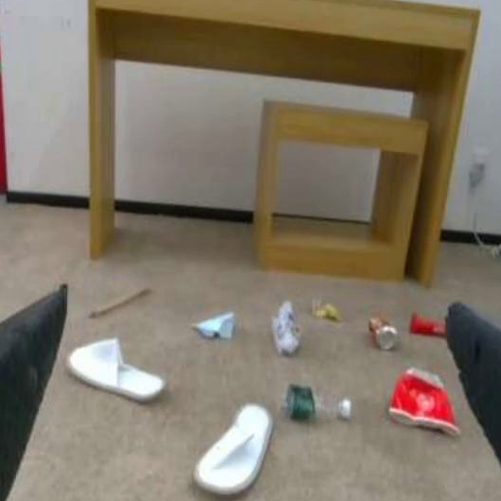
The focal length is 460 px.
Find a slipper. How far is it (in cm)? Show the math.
Location: (228, 468)
Endpoints: (221, 438), (260, 469)
Apparent size = sqrt((260 - 221)^2 + (469 - 438)^2) = 50 px
Physical size ≈ 9.2 cm
Distance = focal length * physical size / apparent size = 460 * 9.2 / 50 = 84.6 cm
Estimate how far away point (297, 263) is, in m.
1.74
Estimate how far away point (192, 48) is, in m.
1.80
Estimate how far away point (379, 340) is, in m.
1.29
